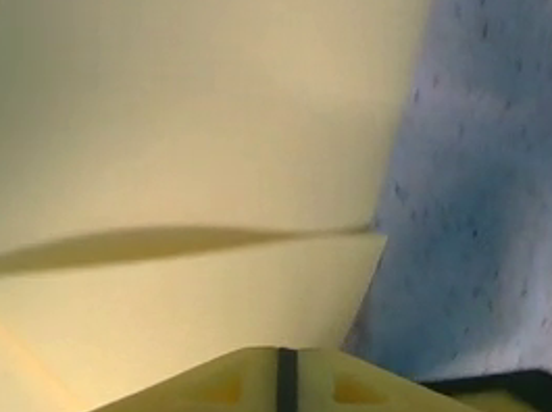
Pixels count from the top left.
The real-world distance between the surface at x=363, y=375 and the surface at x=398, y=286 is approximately 11.7 centimeters.
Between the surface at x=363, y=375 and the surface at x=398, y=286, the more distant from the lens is the surface at x=398, y=286.
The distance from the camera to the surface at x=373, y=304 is 19.4 centimeters.
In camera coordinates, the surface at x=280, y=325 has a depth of 17.0 centimeters.
